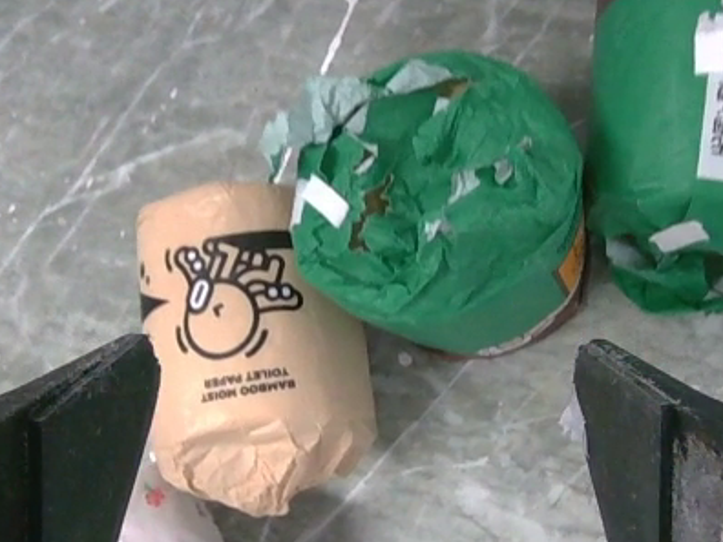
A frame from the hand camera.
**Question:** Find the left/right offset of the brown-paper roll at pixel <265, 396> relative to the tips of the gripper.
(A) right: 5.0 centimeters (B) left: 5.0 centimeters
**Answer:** (B) left: 5.0 centimeters

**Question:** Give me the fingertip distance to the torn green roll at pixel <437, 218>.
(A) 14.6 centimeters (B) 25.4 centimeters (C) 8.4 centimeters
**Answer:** (C) 8.4 centimeters

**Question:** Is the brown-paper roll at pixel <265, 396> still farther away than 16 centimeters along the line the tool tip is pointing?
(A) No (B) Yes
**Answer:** (A) No

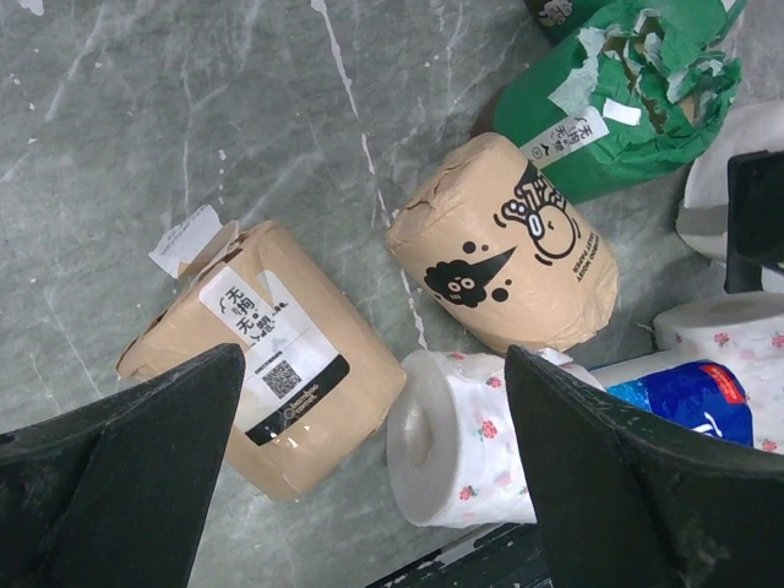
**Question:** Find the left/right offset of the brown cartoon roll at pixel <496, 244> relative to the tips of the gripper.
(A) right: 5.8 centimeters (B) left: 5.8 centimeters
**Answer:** (A) right: 5.8 centimeters

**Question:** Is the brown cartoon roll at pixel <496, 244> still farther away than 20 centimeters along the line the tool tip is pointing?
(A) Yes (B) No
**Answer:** (B) No

